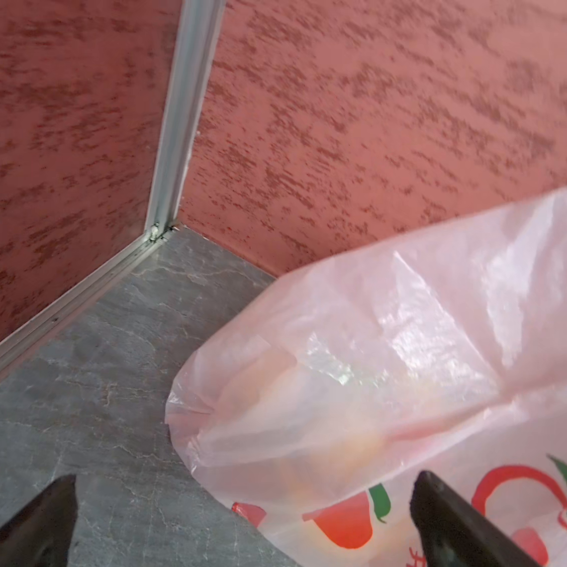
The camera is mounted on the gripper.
Input: How far are the tips of the gripper jaws from the plastic bag at pixel x=507, y=350?
(A) 9 cm (B) 6 cm (C) 16 cm (D) 3 cm
Output: C
